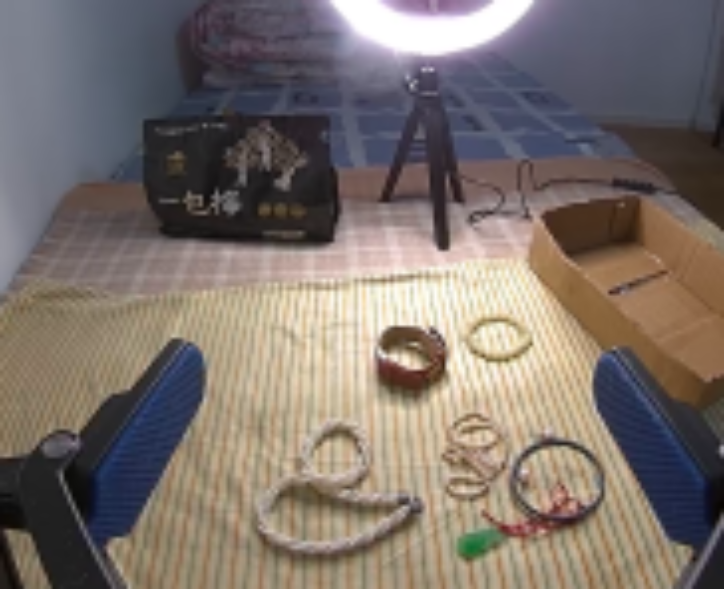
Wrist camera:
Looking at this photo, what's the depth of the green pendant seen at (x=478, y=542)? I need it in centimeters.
I'd estimate 27.1 cm.
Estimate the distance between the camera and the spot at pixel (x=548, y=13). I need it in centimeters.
Around 148.6 cm.
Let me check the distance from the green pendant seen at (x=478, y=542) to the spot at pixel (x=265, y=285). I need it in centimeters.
Approximately 31.9 cm.
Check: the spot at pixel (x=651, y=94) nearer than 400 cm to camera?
Yes
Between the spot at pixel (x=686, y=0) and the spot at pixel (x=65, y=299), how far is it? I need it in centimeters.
Straight line: 234.9 cm.
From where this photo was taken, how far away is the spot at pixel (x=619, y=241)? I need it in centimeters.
Depth: 51.1 cm.
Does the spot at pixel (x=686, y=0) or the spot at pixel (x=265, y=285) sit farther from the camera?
It's the spot at pixel (x=686, y=0).
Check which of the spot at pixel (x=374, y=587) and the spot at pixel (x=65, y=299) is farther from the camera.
Probably the spot at pixel (x=65, y=299).
